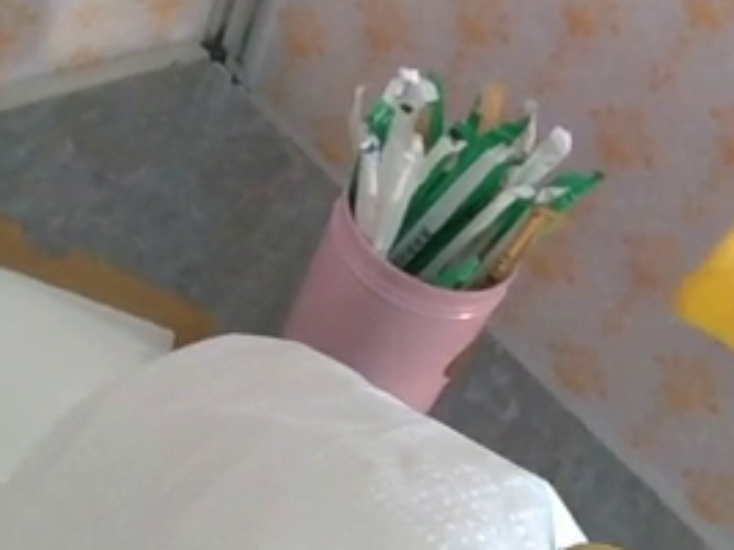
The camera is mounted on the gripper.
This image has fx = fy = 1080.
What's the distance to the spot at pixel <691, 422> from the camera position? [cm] Somewhere near 78.4 cm.
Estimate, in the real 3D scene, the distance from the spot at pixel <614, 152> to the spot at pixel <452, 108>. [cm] 14.4 cm or so.
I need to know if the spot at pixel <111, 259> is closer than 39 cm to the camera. No
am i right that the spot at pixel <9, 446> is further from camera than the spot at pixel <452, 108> No
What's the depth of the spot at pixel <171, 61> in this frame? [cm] It's 90.3 cm away.
